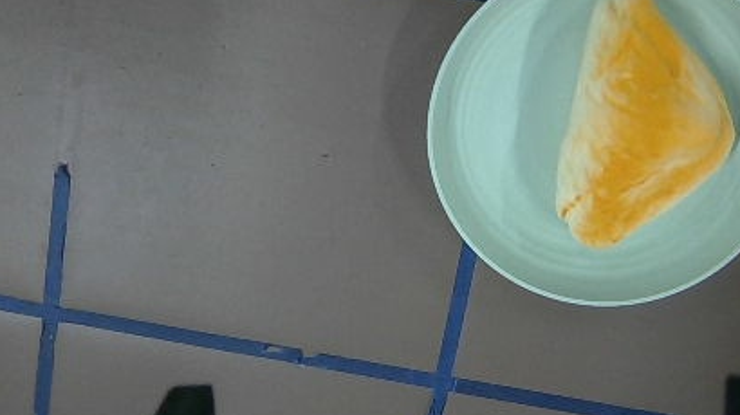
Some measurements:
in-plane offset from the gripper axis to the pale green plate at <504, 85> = 44 millimeters to the right / 35 millimeters up.
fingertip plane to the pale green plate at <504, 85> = 316 millimeters.
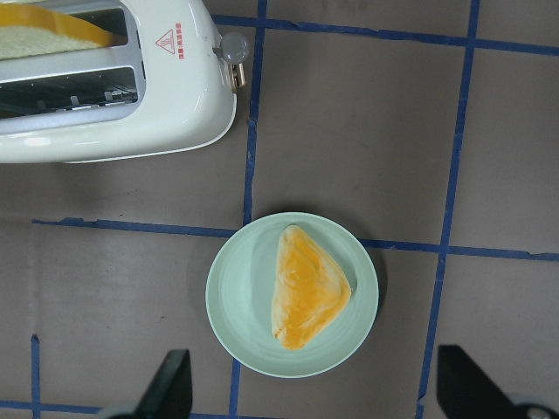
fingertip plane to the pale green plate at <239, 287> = 319 millimeters.
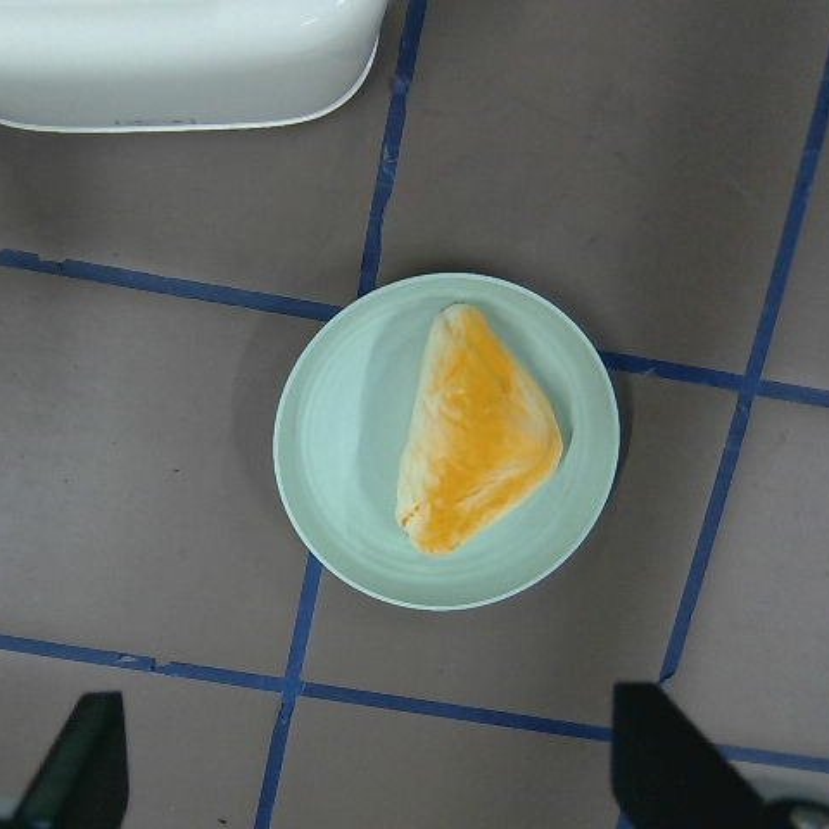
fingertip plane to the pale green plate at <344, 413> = 320 millimeters.
